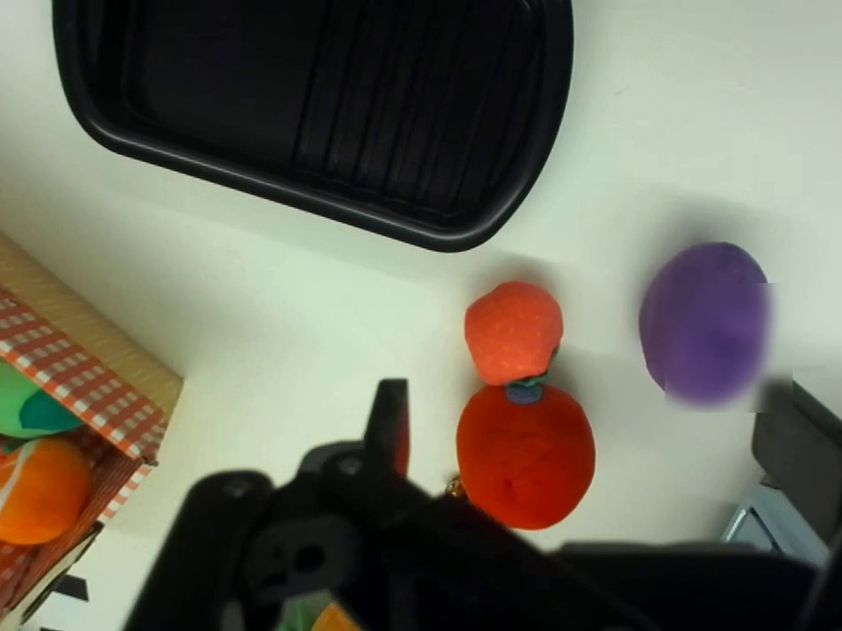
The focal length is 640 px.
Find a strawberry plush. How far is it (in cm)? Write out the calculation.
Pixel: (514, 331)
Opposite edges: (466, 344), (562, 317)
Size in pixels = √((562 - 466)² + (344 - 317)²) = 100 px
Actual size ≈ 5.5 cm
Depth = focal length · actual size / size in pixels = 640 · 5.5 / 100 = 35.2 cm
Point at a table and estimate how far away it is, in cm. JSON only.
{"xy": [286, 307], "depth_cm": 39.2}
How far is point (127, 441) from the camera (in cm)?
31.0
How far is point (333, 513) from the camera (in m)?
0.109
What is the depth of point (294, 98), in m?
0.352
